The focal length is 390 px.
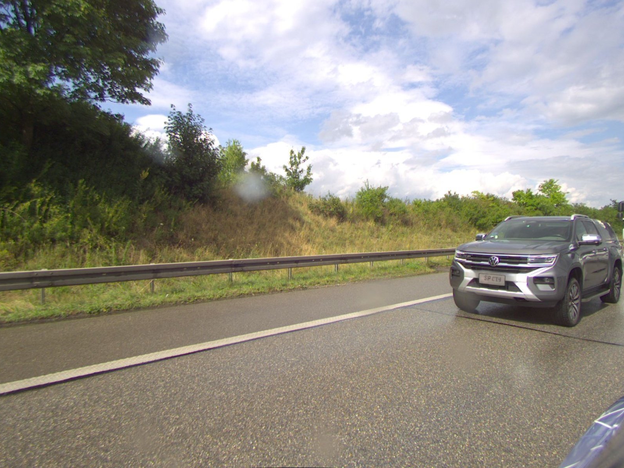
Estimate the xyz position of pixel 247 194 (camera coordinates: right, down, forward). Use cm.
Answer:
(-325, -194, 1938)

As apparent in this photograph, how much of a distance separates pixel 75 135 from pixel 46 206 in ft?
12.5

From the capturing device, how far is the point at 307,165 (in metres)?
25.3

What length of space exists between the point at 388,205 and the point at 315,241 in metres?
11.5

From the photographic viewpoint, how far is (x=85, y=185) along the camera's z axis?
1197 centimetres

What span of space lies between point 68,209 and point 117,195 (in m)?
1.77

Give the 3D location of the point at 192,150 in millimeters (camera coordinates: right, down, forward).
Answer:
(-4685, -3136, 14914)

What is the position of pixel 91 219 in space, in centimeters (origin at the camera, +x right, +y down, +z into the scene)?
(-643, -40, 1099)

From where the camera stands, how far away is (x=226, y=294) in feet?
28.5

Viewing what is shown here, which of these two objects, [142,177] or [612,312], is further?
[142,177]

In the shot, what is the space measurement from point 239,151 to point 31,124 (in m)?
27.2

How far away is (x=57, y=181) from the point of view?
36.8 feet

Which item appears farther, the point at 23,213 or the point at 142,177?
the point at 142,177

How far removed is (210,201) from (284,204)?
564cm

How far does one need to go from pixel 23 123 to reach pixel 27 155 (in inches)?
40.0

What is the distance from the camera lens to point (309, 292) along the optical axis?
9.23 meters

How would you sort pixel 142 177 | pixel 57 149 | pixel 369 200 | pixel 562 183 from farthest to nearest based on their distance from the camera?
1. pixel 562 183
2. pixel 369 200
3. pixel 142 177
4. pixel 57 149

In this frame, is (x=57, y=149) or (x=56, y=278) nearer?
(x=56, y=278)

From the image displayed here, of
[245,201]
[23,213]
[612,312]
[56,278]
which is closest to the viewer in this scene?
[56,278]

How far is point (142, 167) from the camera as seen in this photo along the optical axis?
46.7 feet

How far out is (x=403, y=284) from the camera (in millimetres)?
10715

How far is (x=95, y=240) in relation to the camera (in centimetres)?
1057

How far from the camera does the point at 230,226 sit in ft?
50.2
